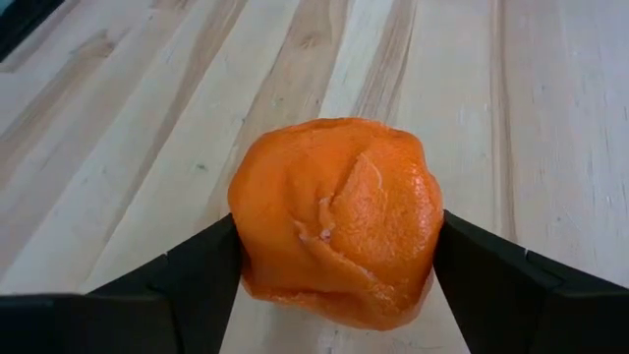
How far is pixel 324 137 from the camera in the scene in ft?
0.314

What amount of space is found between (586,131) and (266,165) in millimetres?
162

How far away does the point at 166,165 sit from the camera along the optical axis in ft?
0.598

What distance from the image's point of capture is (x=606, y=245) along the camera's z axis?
5.10 inches

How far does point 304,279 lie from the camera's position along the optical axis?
9.1cm

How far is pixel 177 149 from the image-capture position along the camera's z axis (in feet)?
0.614

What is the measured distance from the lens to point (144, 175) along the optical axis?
181 mm

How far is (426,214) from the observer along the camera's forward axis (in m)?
0.088

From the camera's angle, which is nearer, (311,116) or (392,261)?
(392,261)

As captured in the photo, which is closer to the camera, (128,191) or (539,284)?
(539,284)

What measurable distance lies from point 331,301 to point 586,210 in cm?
12.3

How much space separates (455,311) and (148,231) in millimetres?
143

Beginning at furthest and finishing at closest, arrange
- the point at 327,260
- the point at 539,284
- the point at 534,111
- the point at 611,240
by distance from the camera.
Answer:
the point at 534,111 > the point at 611,240 > the point at 327,260 > the point at 539,284

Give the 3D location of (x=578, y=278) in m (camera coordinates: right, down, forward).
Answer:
(0.052, 0.020, 0.062)

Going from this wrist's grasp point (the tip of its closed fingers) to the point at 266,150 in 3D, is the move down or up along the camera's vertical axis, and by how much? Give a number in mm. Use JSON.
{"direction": "up", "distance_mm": 26}

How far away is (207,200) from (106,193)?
0.062 metres

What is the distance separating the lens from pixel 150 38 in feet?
0.819

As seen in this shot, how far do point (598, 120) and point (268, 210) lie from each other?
0.569ft

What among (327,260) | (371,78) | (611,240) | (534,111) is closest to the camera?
(327,260)

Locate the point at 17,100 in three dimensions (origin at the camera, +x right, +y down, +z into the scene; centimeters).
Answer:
(-21.5, -5.4, 23.2)

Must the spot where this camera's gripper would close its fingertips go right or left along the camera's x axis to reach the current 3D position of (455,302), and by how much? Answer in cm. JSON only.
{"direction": "right", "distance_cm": 2.9}

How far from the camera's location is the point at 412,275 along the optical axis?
8.8 centimetres

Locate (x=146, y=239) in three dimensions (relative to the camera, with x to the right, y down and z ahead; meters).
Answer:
(-0.083, 0.032, 0.160)

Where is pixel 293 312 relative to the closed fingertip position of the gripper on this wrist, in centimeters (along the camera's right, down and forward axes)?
(-1.9, 3.8, 2.4)

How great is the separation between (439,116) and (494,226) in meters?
0.065

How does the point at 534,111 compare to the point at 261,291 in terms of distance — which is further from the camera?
the point at 534,111

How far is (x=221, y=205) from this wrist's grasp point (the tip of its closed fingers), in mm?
79
